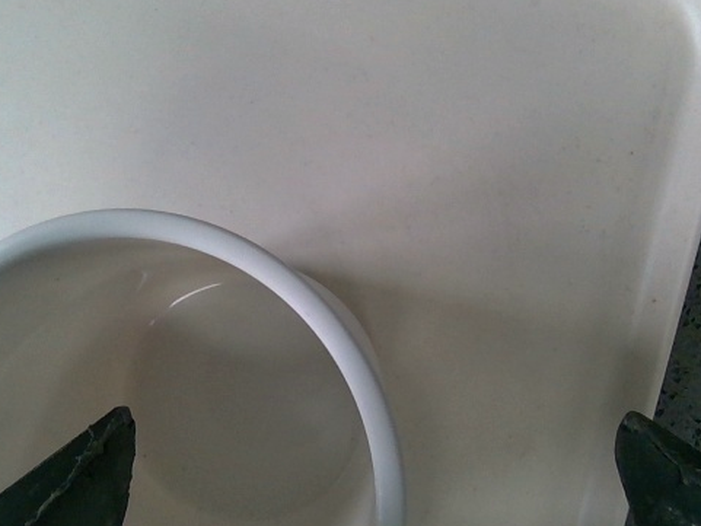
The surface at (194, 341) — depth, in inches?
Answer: approx. 7.0 inches
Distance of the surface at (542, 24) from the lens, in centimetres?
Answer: approx. 17.8 centimetres
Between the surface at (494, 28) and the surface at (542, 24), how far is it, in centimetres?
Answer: approx. 1.4 centimetres
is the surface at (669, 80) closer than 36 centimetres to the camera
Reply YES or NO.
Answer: YES
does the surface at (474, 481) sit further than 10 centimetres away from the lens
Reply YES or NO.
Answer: YES
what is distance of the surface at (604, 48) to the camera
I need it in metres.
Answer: approx. 0.176 metres
